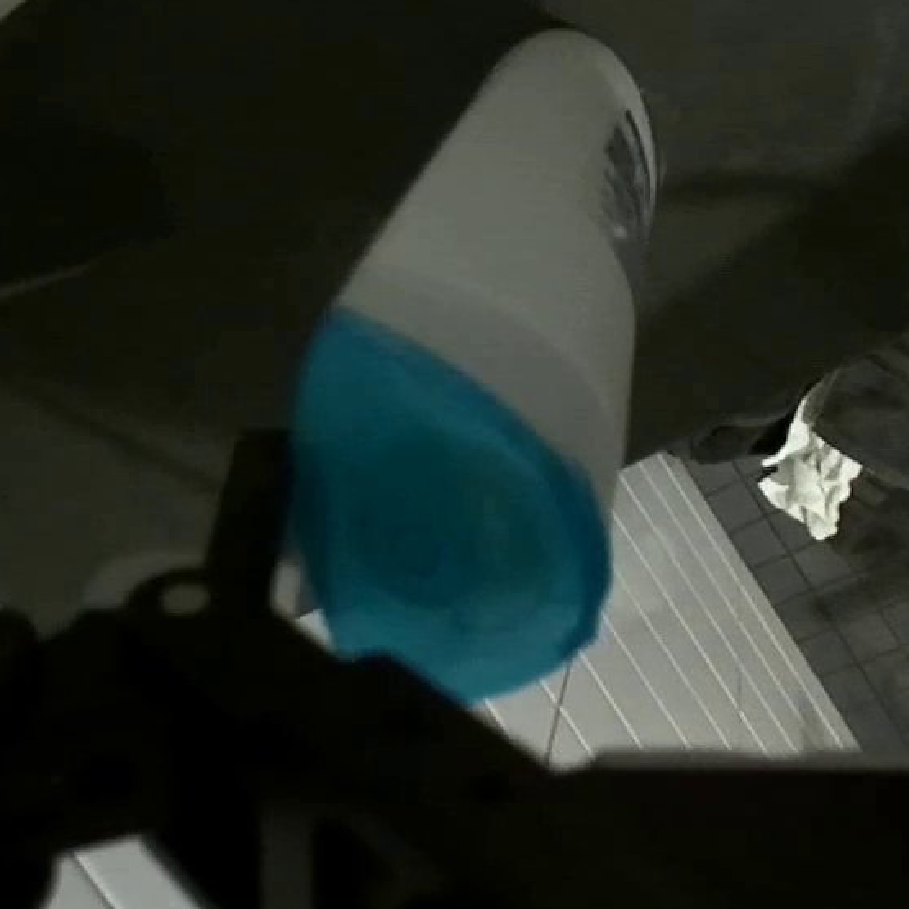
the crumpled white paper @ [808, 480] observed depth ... 1.358 metres
